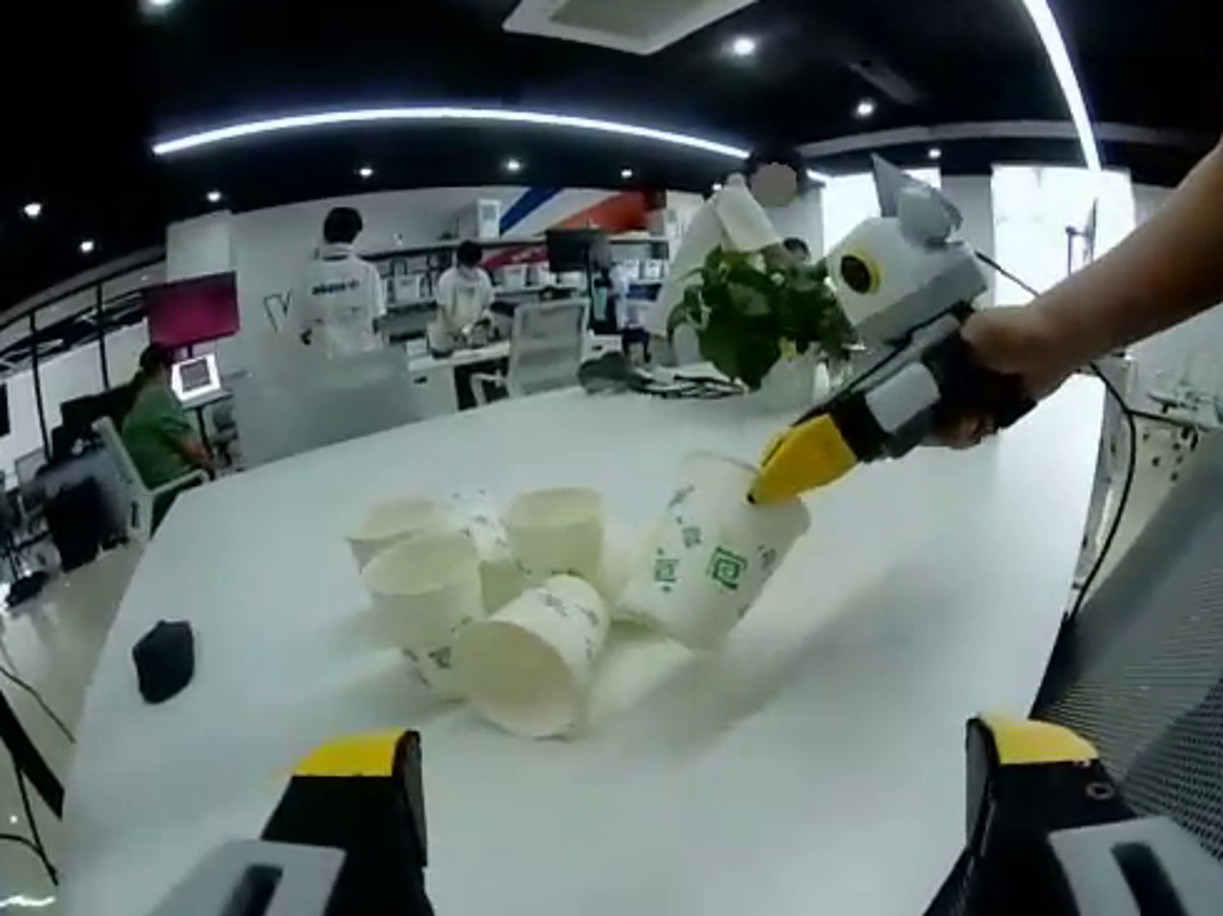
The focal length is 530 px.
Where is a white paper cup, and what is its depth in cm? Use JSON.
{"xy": [557, 525], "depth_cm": 32.1}
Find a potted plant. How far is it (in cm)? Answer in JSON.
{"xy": [757, 313], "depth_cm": 82.4}
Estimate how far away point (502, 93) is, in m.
3.055
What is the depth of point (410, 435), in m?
0.958
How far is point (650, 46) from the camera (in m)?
2.219
